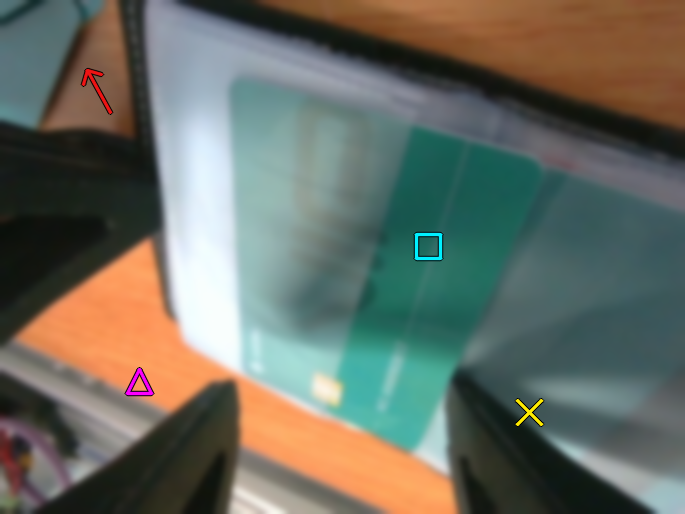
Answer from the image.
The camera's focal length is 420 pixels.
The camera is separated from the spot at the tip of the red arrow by 10.7 centimeters.
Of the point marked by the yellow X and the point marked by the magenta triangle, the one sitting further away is the point marked by the magenta triangle.
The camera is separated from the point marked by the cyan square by 7.4 centimeters.
